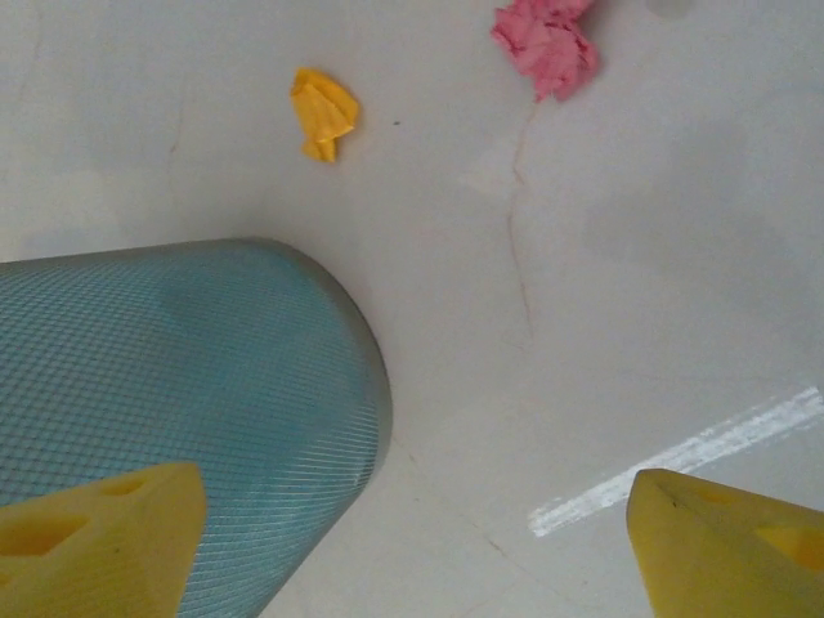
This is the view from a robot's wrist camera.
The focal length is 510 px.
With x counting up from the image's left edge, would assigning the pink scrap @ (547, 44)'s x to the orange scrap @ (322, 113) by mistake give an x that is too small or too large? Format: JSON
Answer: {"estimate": "too large"}
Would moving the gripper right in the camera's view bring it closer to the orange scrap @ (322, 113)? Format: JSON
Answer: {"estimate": "no"}
